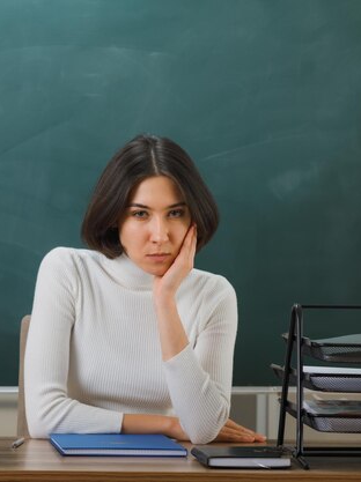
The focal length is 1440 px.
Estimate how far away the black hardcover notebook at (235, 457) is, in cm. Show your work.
Opposite edges: (191, 455), (291, 455)
Actual size ≈ 14.4 cm
Size in the image = 291 - 191 = 100 px
Distance from the camera = focal length · actual size / size in the image = 1440 · 14.4 / 100 = 207.4 cm
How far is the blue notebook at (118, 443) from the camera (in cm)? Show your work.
Opposite edges: (52, 445), (182, 445)
Actual size ≈ 19.5 cm
Size in the image = 182 - 52 = 130 px
Distance from the camera = focal length · actual size / size in the image = 1440 · 19.5 / 130 = 216.0 cm
